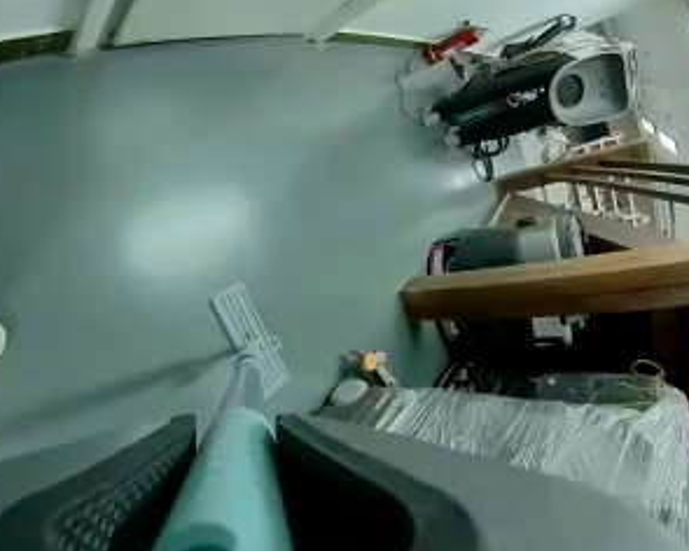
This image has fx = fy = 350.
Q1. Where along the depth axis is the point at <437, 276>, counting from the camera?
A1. 197.0 centimeters.

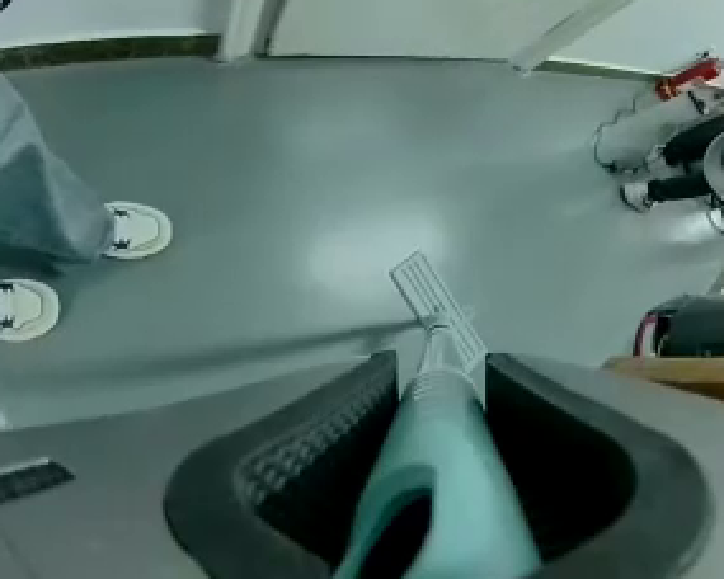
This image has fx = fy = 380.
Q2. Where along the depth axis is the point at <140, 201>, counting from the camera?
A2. 93.5 centimeters.

